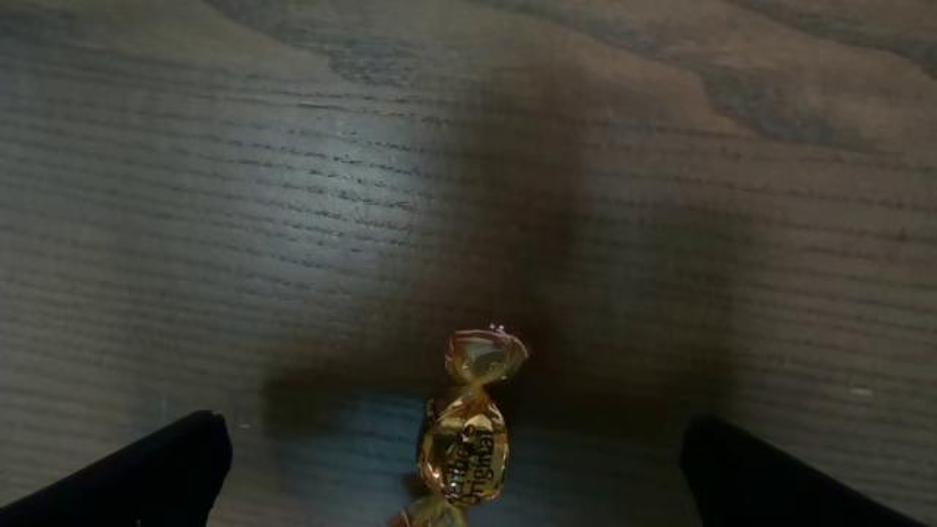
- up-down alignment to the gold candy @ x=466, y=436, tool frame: Down: 6 mm.
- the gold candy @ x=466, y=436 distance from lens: 102 mm.
